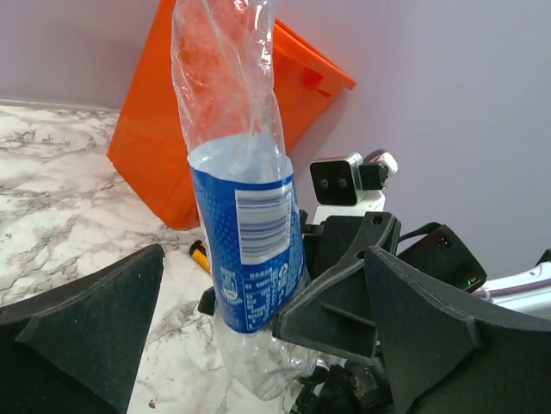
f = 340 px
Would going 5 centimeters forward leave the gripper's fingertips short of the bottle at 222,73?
no
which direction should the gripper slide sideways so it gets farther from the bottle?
right
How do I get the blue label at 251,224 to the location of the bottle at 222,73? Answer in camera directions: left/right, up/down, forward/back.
1.0 centimeters left, then 5.5 centimeters up, then 1.0 centimeters back
